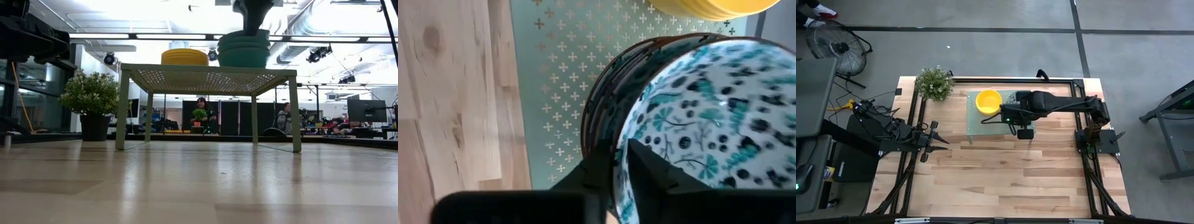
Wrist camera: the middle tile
The depth of point (656, 78) is 0.085 m.
The top patterned bowl at (709, 118) has a depth from the camera of 0.144 m.
Ranking point (576, 161) and point (679, 107) by depth, the farther comes out as point (576, 161).
